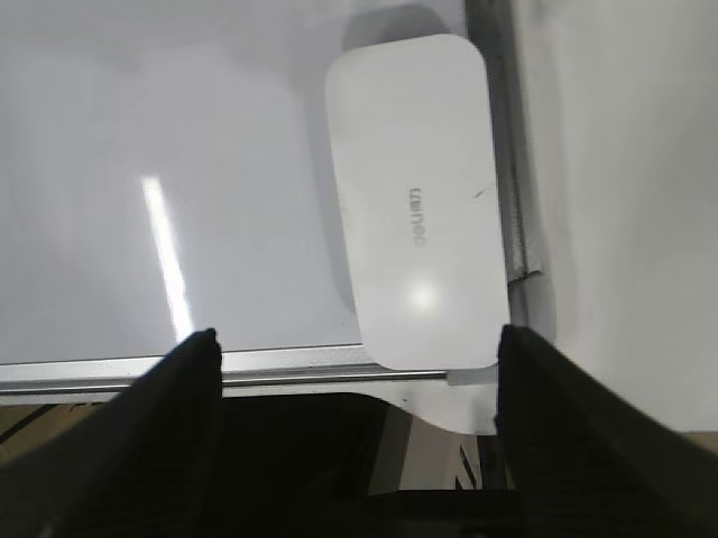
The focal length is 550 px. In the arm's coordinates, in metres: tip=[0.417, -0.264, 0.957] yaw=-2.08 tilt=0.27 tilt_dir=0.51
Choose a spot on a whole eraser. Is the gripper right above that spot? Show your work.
Whole eraser: at (415, 202)
Where the gripper would land: (410, 243)
Offset right in the image ≈ 0.000 m
Offset up in the image ≈ 0.016 m
Image right, in the arm's axes = (cos(yaw), sin(yaw)) = (cos(-2.08), sin(-2.08)) = (-0.487, -0.873)
Image up, in the arm's axes = (-sin(yaw), cos(yaw)) = (0.873, -0.487)
Move = offset right * image right + offset up * image up = 0.000 * (-0.487, -0.873) + 0.016 * (0.873, -0.487) = (0.014, -0.008) m
New position = tip + move = (0.417, -0.264) + (0.014, -0.008) = (0.431, -0.272) m
Distance to move = sqrt(0.014^2 + (-0.008)^2) = 0.016 m
Lined up (within 0.02 m)? 0.016 < 0.02, so yes
